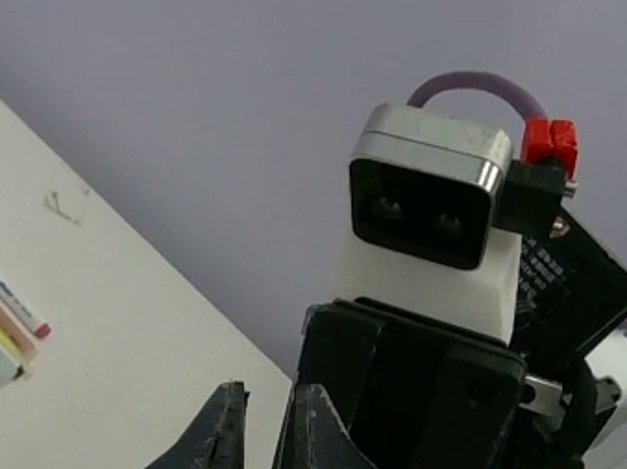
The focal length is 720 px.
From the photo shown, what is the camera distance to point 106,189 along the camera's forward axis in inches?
34.54

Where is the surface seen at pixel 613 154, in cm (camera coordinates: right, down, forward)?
(31.9, -8.5, 76.7)

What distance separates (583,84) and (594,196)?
12.0 cm

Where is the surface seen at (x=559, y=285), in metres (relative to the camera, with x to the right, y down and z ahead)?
(0.102, 0.021, 0.297)

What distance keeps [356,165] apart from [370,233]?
27mm

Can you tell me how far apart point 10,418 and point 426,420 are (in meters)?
0.380

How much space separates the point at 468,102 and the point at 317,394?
2.249 ft

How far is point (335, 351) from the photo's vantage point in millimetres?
206

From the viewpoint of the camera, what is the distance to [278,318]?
2.862 ft

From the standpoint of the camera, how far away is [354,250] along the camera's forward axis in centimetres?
22.9

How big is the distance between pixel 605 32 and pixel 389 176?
64.2cm

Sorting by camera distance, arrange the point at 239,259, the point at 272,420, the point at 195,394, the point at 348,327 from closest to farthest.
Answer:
the point at 348,327, the point at 195,394, the point at 272,420, the point at 239,259

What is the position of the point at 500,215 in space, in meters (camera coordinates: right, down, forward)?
(0.053, -0.005, 0.206)

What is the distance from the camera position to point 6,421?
0.480m

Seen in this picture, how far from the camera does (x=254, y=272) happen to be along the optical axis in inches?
34.09

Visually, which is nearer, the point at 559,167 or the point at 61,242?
the point at 559,167

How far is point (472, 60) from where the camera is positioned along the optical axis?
77.5 cm

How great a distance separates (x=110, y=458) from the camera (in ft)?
1.721

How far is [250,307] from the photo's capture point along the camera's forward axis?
2.870 feet

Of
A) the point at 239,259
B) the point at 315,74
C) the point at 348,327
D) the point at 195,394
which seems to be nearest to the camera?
the point at 348,327

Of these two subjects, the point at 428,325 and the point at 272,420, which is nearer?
the point at 428,325

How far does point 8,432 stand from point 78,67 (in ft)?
1.666

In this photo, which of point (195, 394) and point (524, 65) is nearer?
point (195, 394)
